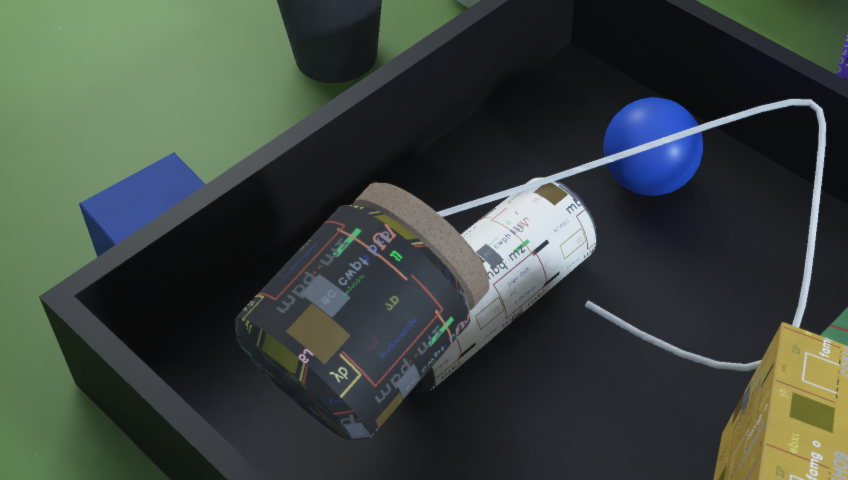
closer one? the jar at [364, 309] / the spot at [505, 121]
A) the jar at [364, 309] B) the spot at [505, 121]
=> A) the jar at [364, 309]
The ball at [657, 161] to the jar at [364, 309], how far?
A) 4.3 centimeters B) 13.5 centimeters C) 7.6 centimeters D) 23.8 centimeters
=> D) 23.8 centimeters
distance camera the spot at [423, 388]
A) 13.4 centimeters B) 63.5 centimeters C) 6.2 centimeters D) 29.2 centimeters
=> B) 63.5 centimeters
